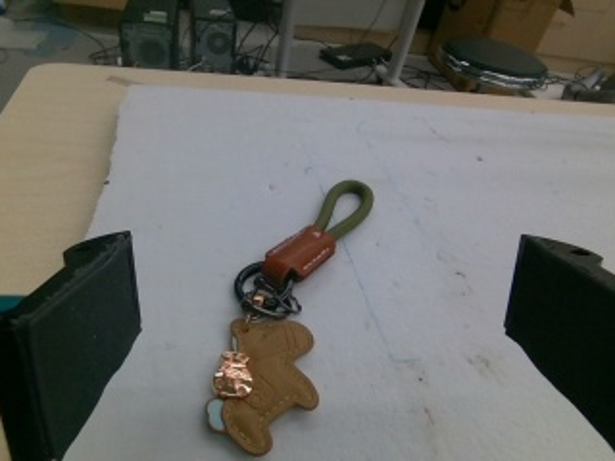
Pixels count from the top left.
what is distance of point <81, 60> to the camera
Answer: 68.3 in
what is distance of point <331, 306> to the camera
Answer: 8.0 in
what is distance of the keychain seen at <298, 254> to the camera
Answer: 8.0 in
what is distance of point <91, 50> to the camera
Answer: 71.5 in
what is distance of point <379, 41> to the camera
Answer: 86.7 in
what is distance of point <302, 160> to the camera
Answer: 11.5 in
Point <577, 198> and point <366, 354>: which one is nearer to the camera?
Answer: point <366, 354>
